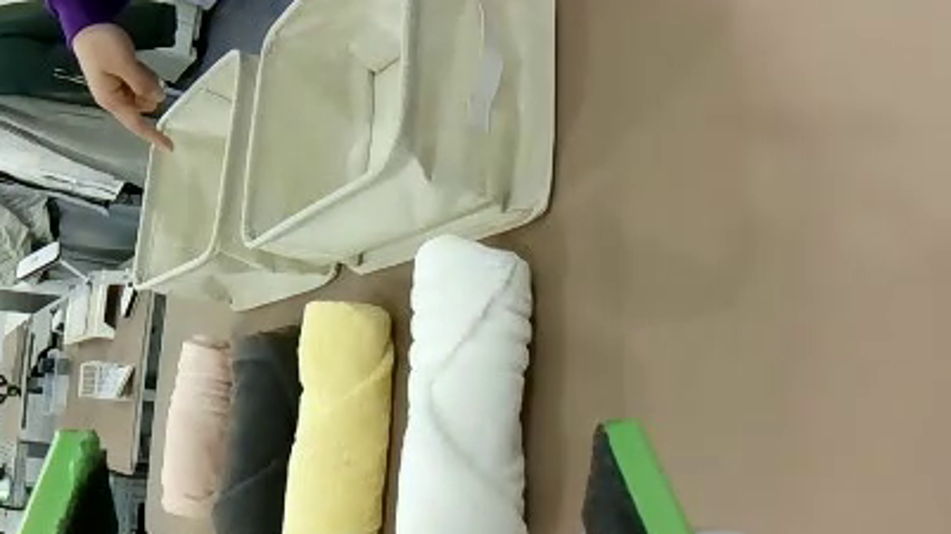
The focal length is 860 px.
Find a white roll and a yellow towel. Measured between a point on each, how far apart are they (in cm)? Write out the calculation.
White roll: at (461, 516), depth ≈ 50.4 cm
Yellow towel: at (333, 499), depth ≈ 66.1 cm
Difference across the image ≈ 9.3 cm
Depth difference = 66.1 - 50.4 = 15.7 cm
Straight-line distance = √(difference across the image² + depth difference²) = √(9.3² + 15.7²) = 18.2 cm
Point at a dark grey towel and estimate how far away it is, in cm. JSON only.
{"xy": [264, 361], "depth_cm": 81.9}
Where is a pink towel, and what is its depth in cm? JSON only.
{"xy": [202, 388], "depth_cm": 97.9}
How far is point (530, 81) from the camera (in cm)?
60.8
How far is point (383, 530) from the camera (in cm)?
68.0
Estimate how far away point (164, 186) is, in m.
1.048
